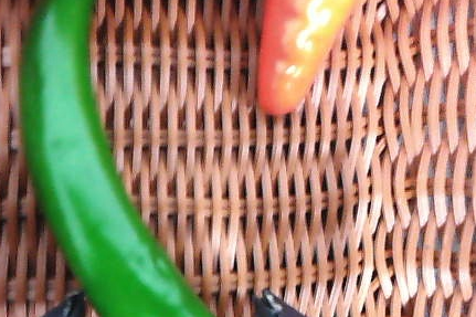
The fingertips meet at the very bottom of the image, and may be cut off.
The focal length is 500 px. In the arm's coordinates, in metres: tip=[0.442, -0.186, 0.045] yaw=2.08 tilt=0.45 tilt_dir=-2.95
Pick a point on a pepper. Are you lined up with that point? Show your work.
Pepper: pixel (109, 240)
Where the gripper would land: (171, 308)
Error right in the image ≈ -0.017 m
Error up in the image ≈ 0.017 m
Image right, in the arm's axes = (cos(yaw), sin(yaw)) = (cos(2.08), sin(2.08)) = (-0.487, 0.873)
Image up, in the arm's axes = (-sin(yaw), cos(yaw)) = (-0.873, -0.487)
Move = error right · image right + error up · image up = -0.017 · (-0.487, 0.873) + 0.017 · (-0.873, -0.487) = (-0.007, -0.023) m
Goal = tip + move = (0.442, -0.186) + (-0.007, -0.023) = (0.435, -0.209) m
Length of the move = √((-0.007)² + (-0.023)²) = 0.024 m
Lined up (within 0.02 m)? 0.024 ≥ 0.02, so no
